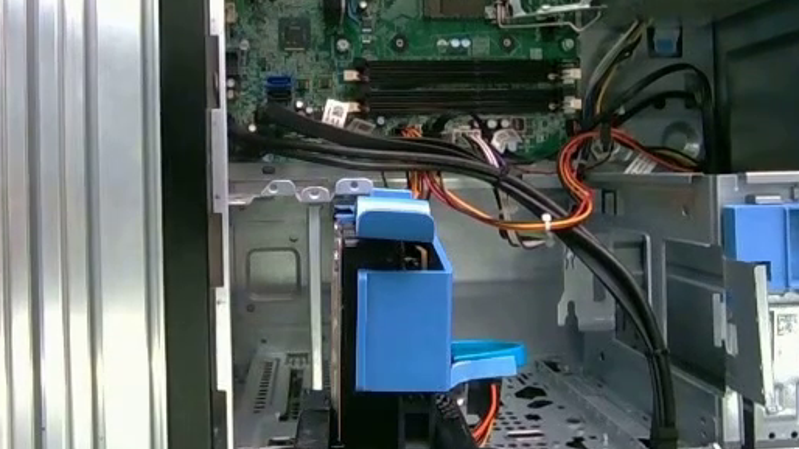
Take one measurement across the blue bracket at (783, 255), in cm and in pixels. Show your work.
Actual span ~ 3.9 cm
Endpoints: (783, 204), (783, 291)
Span in the image = 291 - 204 = 87 px
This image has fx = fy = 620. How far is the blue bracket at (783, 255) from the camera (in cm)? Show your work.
Depth = focal length * actual span / span in the image = 620 * 3.9 / 87 = 27.8 cm
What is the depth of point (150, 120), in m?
0.43
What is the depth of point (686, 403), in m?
0.31
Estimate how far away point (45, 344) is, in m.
0.42
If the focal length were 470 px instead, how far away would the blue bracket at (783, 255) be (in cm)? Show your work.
Depth = focal length * actual span / span in the image = 470 * 3.9 / 87 = 21.1 cm
